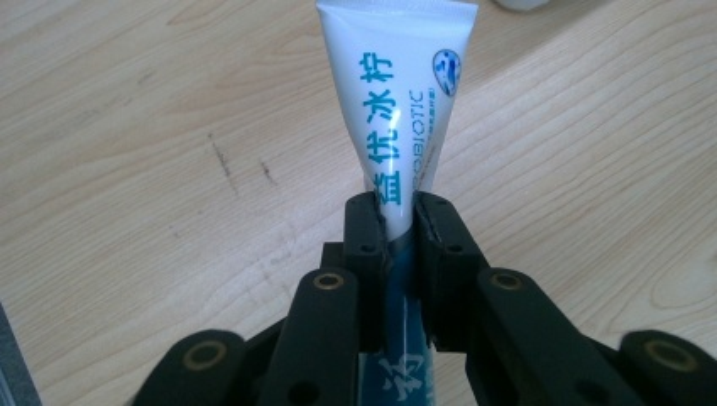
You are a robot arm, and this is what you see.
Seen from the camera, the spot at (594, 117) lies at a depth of 20.9 cm.
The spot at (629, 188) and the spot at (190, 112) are 25.8 cm apart.
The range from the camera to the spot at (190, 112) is 22.1 cm.
